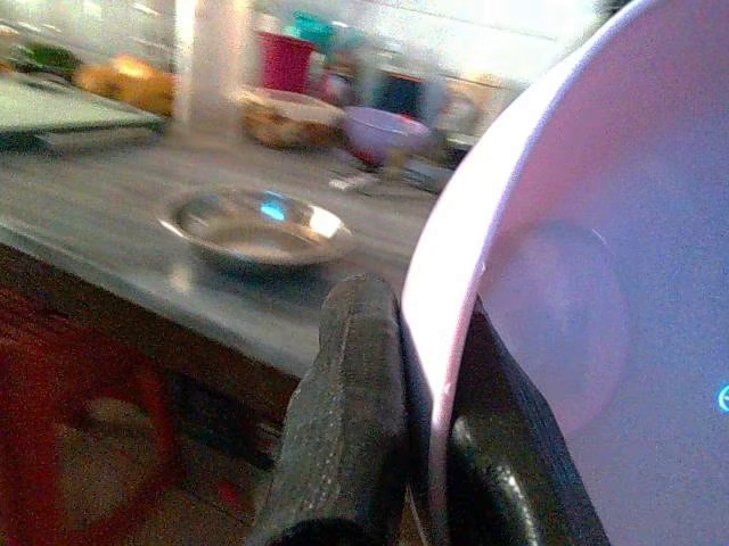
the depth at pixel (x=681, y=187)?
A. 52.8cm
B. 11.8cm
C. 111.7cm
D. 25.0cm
B.
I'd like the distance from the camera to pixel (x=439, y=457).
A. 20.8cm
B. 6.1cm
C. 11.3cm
B.
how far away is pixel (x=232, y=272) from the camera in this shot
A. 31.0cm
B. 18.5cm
A.
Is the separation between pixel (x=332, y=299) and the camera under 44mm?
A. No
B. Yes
A.
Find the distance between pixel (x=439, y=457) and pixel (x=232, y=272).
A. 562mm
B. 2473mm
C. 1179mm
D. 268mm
D.
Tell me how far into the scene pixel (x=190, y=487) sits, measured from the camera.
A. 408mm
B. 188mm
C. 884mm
C.
